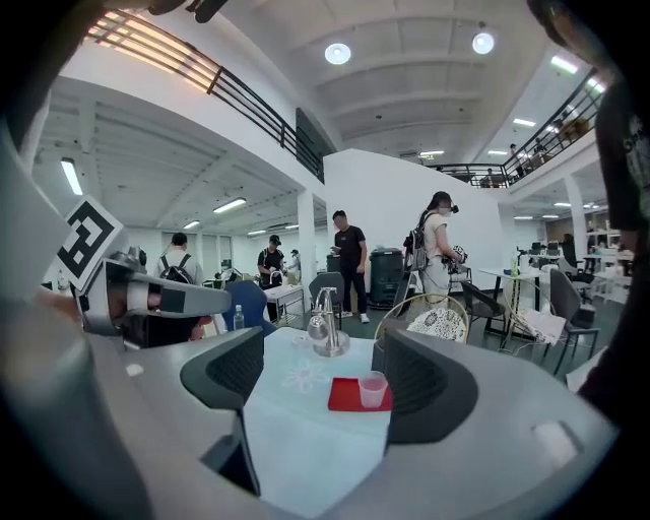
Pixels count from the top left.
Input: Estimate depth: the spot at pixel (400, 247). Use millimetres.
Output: I'd estimate 2773 mm.
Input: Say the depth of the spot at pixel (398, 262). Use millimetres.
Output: About 2326 mm from the camera.
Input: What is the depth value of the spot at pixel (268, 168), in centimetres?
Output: 203.2 cm, roughly.
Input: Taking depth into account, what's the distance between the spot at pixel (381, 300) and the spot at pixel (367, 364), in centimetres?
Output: Around 213.3 cm, point to point.
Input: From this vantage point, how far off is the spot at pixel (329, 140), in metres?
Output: It's about 4.277 m away.
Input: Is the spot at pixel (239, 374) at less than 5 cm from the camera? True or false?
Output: False
